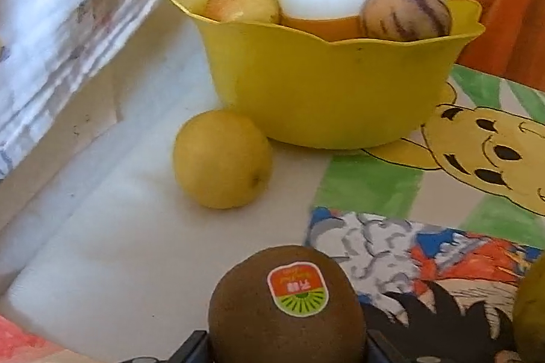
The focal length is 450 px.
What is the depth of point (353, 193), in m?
0.270
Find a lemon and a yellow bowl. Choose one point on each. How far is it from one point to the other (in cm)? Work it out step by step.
Lemon: pixel (222, 159), depth: about 23.1 cm
Yellow bowl: pixel (324, 99), depth: about 24.8 cm
Offset in the image plane: about 6.8 cm
Depth offset = 24.8 - 23.1 = 1.7 cm
Distance = sqrt(offset in the image plane^2 + depth offset^2) = sqrt(6.8^2 + 1.7^2) = 7.0 cm
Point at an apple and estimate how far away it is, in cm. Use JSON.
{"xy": [243, 3], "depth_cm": 25.8}
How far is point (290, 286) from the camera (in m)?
0.141
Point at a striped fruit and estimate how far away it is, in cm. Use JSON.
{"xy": [406, 11], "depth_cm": 20.6}
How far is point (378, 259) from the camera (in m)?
0.232
